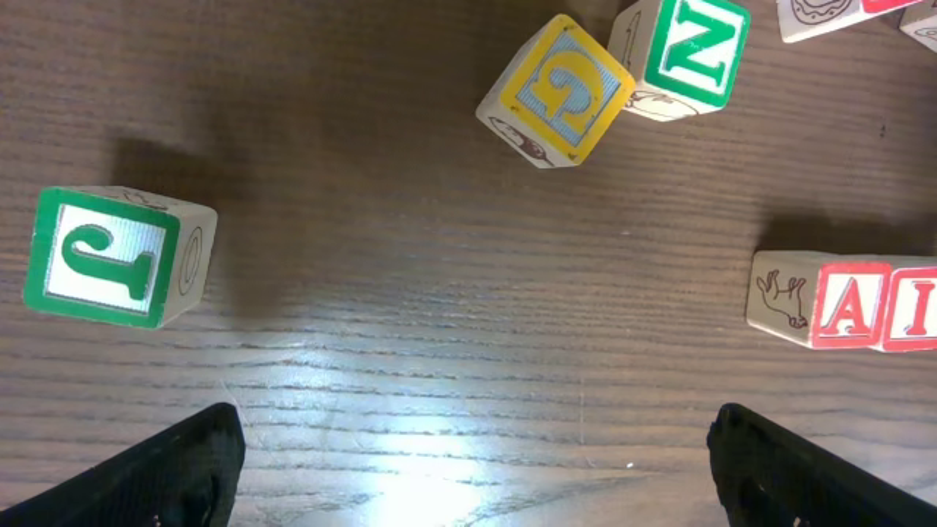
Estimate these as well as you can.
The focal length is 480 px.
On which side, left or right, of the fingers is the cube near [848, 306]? Right
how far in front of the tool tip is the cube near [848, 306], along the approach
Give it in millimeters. 68 mm
